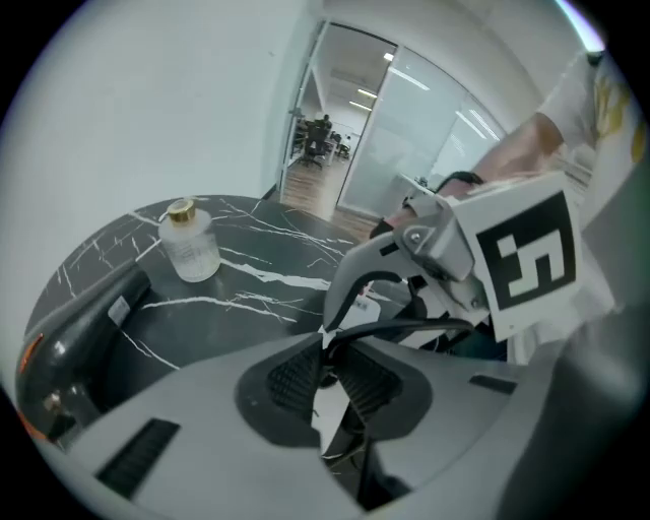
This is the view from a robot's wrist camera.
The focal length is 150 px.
1. Could you estimate how far the surface at (191, 235) is from the camera?
0.133 metres
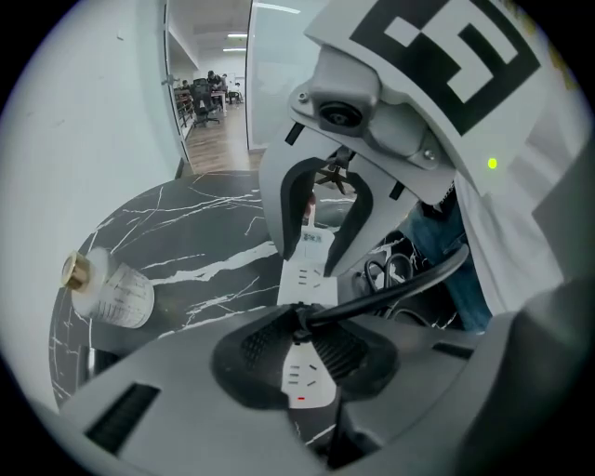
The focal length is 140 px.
2. Could you estimate how far the surface at (179, 328) is from the camera?
0.104 metres
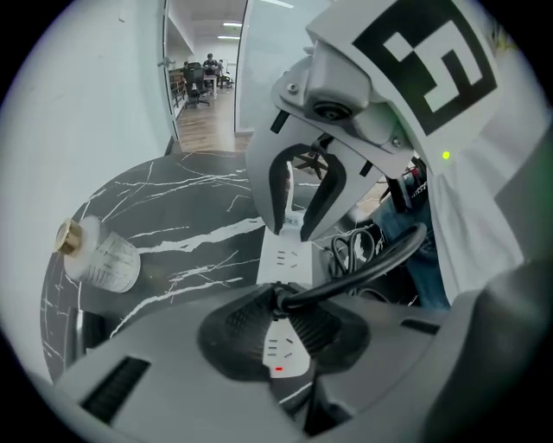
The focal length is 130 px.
3. Could you estimate how far the surface at (217, 222) is from the camera?
0.169 metres
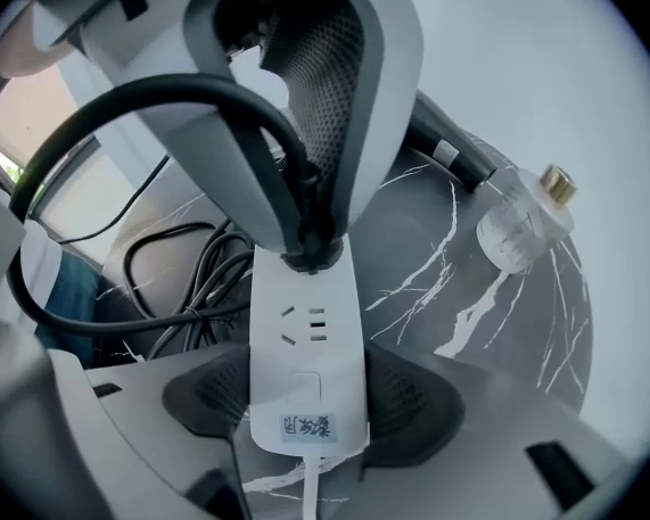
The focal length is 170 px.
4. Could you estimate how far the white power strip at (306, 347) is from the camera?
0.079 metres
